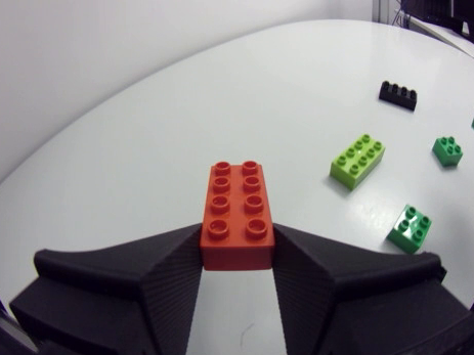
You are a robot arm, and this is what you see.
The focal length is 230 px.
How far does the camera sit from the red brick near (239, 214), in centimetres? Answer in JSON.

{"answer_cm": 10.7}

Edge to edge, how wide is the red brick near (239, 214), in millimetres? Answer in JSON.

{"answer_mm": 31}

